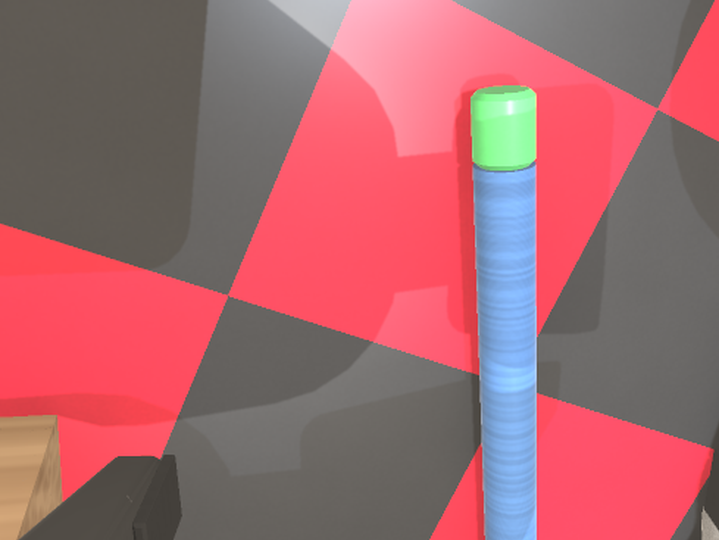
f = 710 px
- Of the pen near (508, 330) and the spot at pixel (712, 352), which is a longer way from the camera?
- the spot at pixel (712, 352)
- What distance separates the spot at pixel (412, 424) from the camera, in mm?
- approx. 137 mm
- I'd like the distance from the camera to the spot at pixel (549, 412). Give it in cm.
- approx. 14.4 cm
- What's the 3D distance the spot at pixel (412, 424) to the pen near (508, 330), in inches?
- approx. 1.1 in
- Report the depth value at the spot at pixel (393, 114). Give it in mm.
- approx. 115 mm
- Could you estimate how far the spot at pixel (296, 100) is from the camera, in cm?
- approx. 11.0 cm
